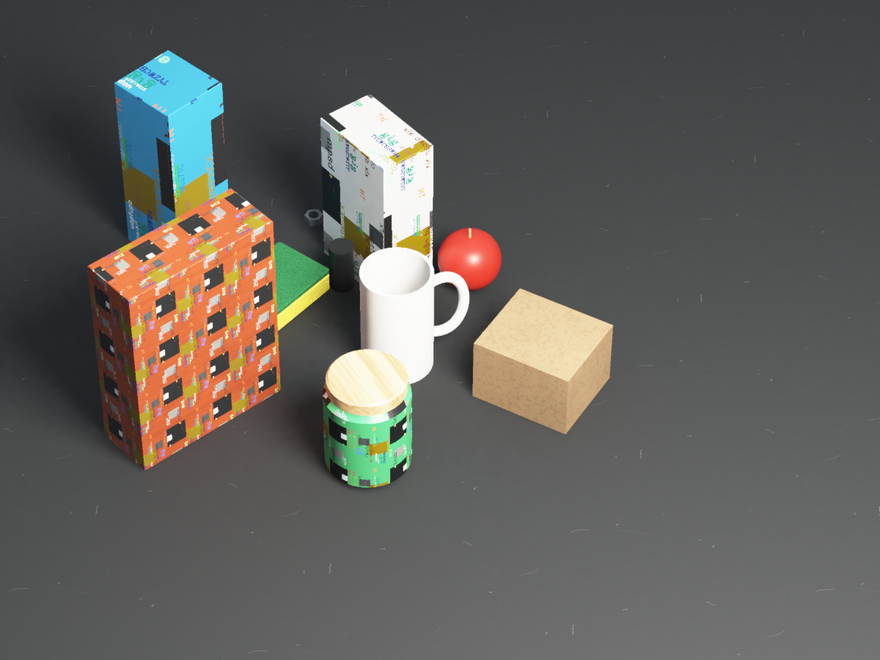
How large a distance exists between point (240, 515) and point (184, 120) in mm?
385

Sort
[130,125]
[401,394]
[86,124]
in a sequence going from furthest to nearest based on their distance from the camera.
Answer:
1. [86,124]
2. [130,125]
3. [401,394]

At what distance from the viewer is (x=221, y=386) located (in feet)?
8.476

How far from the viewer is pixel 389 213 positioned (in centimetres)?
266.0

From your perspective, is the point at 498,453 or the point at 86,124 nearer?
the point at 498,453

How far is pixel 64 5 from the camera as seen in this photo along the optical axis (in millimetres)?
3082

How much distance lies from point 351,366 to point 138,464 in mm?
223

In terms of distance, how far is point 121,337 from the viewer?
2.476 m

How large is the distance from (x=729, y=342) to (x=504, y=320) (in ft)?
0.760

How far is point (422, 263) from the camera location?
2623mm

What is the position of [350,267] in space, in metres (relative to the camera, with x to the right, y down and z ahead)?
(-0.086, -0.060, 2.732)

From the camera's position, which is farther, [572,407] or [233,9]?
[233,9]

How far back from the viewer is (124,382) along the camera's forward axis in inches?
99.05

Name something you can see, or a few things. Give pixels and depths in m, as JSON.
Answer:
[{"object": "cylinder", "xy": [342, 265], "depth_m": 2.724}, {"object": "box", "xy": [375, 181], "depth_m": 2.640}]

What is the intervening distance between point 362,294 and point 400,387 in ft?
0.451

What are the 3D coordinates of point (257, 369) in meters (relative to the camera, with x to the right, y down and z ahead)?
(-0.168, 0.036, 2.607)

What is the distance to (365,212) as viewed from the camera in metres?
2.683

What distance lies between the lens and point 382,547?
2507 millimetres
